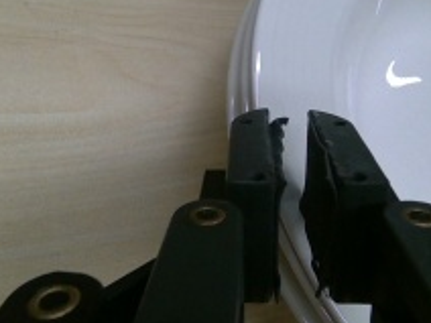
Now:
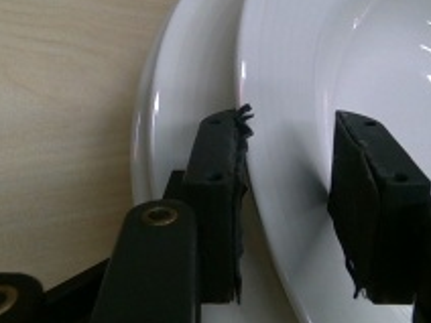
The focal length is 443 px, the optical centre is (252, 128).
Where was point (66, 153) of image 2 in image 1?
[169, 131]
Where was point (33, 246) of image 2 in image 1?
[150, 208]
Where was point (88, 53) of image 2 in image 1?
[180, 46]
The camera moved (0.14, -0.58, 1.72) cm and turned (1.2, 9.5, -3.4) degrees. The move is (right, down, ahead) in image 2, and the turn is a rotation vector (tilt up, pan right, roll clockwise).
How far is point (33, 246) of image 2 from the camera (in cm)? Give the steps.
Match in image 1: (150, 208)
Lens distortion: small
Corrected for the turn = (150, 208) rotated by (-1.2, -9.5, 3.4) degrees = (63, 214)
Disparity in y = 214 − 246 = -32 px
Pixels from centre = 214 − 128 = 86 px
Depth = (focal length × move down − pixels from centre × move ahead) / disparity = (443 × (-0.58) − 86 × 1.72) / (-32) = (-256.94 − 147.92) / (-32) = -404.86 / (-32) = 12.7 cm
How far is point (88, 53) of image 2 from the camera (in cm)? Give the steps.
Match in image 1: (180, 46)
Lens distortion: small
Corrected for the turn = (180, 46) rotated by (-1.2, -9.5, 3.4) degrees = (107, 46)
Disparity in x = 107 − 88 = 19 px
Pixels from centre = 107 − 252 = -145 px
Depth = (focal length × move right − pixels from centre × move ahead) / disparity = (443 × 0.14 − (-145) × 1.72) / 19 = (62.02 − (-249.4)) / 19 = 311.42 / 19 = 16.4 cm
